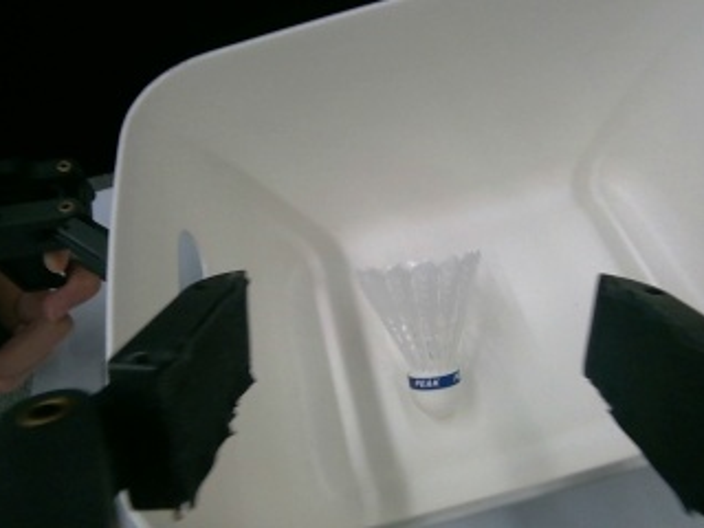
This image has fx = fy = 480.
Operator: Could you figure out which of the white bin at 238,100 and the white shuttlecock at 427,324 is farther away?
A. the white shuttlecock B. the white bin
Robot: A. the white shuttlecock
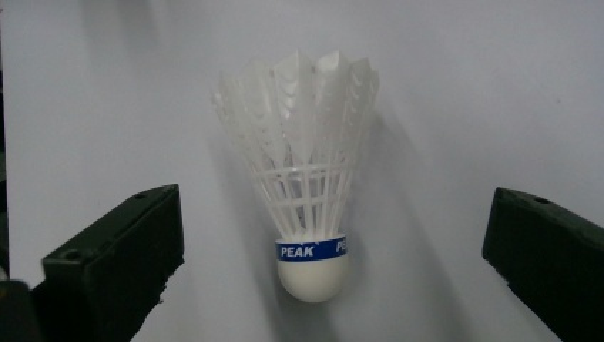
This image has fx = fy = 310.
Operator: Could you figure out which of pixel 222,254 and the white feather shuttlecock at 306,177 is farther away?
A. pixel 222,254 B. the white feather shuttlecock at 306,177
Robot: A. pixel 222,254
